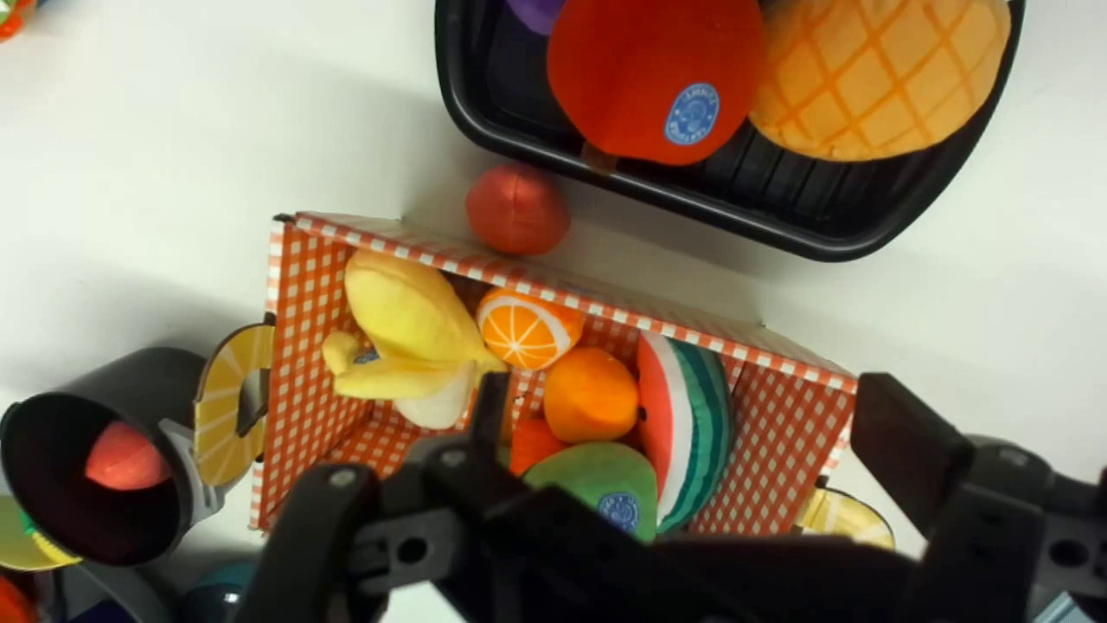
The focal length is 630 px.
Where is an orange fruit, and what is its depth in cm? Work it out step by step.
Location: (532, 330)
Edges: (476, 317), (572, 346)
Size in pixels = sqrt((572 - 476)^2 + (346 - 317)^2) = 100 px
True size ≈ 5.3 cm
Depth = focal length * true size / size in pixels = 630 * 5.3 / 100 = 33.4 cm
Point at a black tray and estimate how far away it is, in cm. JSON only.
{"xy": [824, 210], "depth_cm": 32.6}
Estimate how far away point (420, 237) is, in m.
0.299
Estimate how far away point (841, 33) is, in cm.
22.8
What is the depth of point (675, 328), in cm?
25.2
